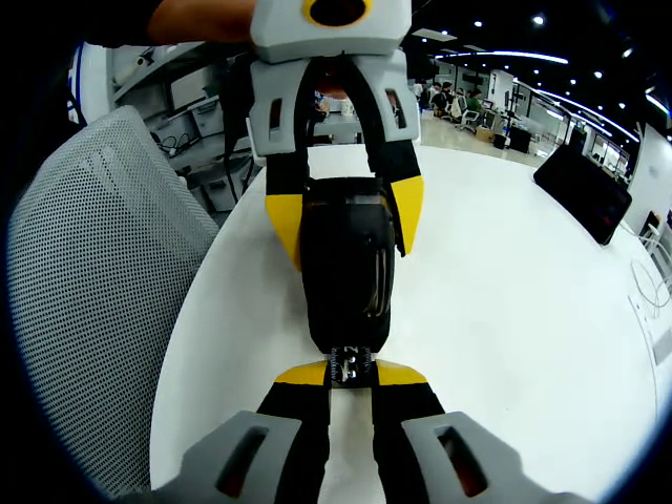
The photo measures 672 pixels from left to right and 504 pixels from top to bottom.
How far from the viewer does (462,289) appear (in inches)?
6.37

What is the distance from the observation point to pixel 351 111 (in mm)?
913

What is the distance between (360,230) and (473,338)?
0.114 metres

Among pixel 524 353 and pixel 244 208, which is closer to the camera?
pixel 524 353

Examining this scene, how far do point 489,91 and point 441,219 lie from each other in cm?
593.3

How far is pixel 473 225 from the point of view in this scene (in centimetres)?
22.2

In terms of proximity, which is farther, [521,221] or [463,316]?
[521,221]

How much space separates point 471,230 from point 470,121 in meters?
5.432

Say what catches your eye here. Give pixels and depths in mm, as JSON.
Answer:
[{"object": "small ribbed metal end hook", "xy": [350, 365], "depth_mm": 114}]

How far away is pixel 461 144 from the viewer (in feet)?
10.045

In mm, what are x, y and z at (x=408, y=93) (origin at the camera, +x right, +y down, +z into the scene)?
(37, -95, 99)

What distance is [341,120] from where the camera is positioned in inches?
33.46

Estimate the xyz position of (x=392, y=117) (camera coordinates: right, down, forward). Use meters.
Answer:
(0.026, -0.078, 0.103)

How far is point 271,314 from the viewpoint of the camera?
152 millimetres

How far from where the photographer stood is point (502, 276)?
0.167 meters

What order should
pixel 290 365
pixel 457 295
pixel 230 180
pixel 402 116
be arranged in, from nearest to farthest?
pixel 402 116 → pixel 290 365 → pixel 457 295 → pixel 230 180

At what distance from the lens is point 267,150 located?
4.09 inches

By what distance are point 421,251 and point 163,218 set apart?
0.257 meters
